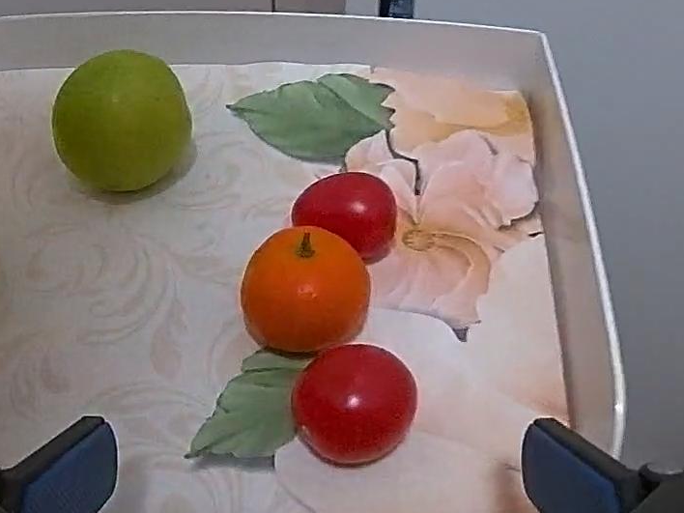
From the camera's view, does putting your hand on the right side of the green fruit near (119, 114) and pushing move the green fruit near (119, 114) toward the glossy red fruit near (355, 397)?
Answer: no
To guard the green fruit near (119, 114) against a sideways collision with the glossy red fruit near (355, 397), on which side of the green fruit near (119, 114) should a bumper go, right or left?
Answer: right
